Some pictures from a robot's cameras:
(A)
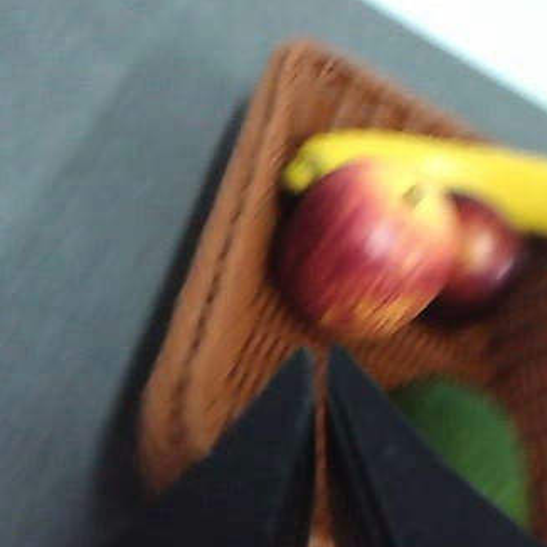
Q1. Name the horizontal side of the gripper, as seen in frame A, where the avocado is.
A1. Right

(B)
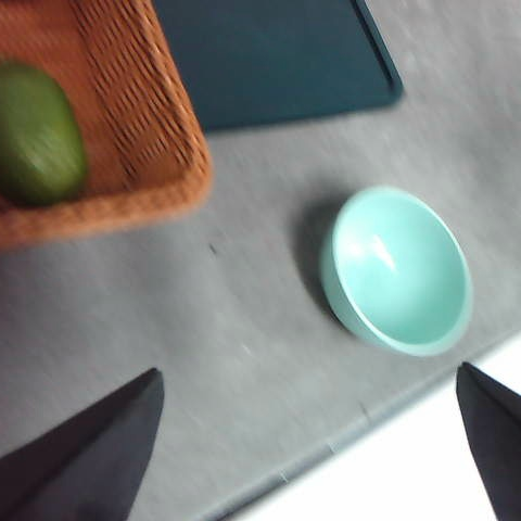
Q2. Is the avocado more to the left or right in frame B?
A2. Left

